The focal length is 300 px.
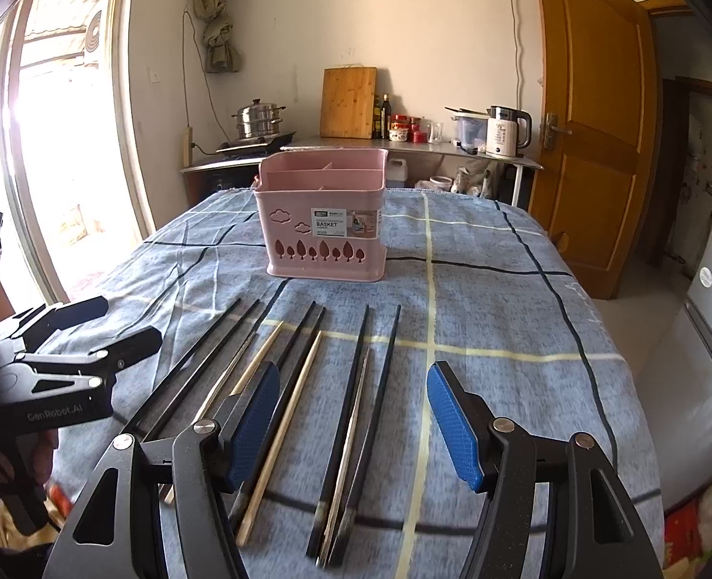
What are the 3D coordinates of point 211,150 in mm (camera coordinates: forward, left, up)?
(1539, 898, 871)

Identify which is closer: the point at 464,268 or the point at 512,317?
the point at 512,317

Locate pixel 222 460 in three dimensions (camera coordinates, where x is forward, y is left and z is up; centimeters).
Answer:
(6.3, 3.5, -4.5)

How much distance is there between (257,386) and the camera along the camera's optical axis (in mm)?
95

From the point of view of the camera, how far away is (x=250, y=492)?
14.8 centimetres

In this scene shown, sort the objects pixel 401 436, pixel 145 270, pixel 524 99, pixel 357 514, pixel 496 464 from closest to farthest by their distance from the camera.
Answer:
pixel 496 464, pixel 357 514, pixel 401 436, pixel 145 270, pixel 524 99

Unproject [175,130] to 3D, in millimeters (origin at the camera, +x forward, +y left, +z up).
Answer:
(1217, 975, 869)

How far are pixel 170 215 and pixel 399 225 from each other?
144.8 centimetres

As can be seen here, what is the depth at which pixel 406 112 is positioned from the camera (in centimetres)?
142.7

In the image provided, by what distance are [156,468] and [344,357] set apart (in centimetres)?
19.7

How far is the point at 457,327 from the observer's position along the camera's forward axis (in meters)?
0.27

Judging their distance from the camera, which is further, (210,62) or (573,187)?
(210,62)

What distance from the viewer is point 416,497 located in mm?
146

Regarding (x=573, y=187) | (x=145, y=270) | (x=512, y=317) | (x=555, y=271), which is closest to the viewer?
(x=512, y=317)

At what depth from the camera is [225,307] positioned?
305mm

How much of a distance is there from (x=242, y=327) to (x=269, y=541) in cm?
20.5

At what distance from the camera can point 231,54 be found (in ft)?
4.30

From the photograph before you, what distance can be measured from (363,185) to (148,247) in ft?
1.36

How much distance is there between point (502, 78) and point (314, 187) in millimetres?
1597

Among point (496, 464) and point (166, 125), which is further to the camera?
point (166, 125)

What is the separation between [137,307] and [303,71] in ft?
5.57

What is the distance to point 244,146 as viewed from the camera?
1270 millimetres

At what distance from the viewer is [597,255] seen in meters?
1.27
